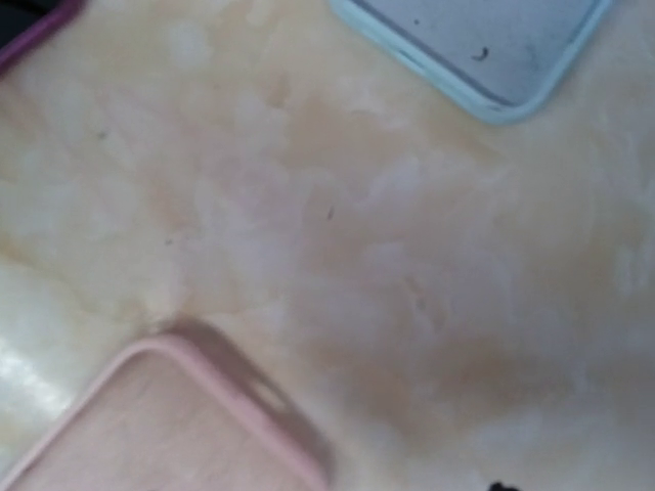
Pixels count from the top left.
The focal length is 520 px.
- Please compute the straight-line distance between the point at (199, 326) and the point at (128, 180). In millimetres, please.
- 49 mm.
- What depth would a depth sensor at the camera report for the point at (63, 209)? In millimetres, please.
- 151 mm.
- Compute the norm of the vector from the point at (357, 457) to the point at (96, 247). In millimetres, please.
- 100 mm.
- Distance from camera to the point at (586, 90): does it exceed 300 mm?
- Nope.
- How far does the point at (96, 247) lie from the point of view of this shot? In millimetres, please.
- 150 mm.
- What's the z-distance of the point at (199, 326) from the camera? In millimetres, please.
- 149 mm.
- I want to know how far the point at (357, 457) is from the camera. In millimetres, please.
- 148 mm.
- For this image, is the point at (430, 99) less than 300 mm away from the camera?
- Yep.
